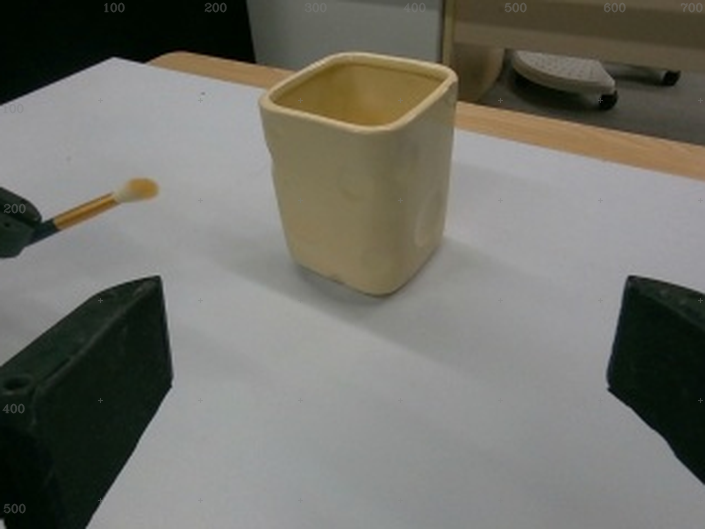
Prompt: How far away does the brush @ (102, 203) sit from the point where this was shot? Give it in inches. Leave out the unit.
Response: 8.9

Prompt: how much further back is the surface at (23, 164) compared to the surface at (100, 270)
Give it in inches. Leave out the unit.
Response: 4.6

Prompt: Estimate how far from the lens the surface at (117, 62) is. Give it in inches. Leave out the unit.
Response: 24.3

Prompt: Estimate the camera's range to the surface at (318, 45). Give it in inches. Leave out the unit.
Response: 64.3

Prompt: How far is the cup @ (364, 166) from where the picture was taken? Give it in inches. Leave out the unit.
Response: 8.5

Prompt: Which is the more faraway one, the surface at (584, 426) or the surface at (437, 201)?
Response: surface at (437, 201)

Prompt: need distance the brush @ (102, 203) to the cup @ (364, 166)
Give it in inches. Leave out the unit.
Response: 5.0

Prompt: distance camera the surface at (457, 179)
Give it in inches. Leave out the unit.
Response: 14.4

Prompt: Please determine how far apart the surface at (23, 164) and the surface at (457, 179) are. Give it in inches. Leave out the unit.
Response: 15.3

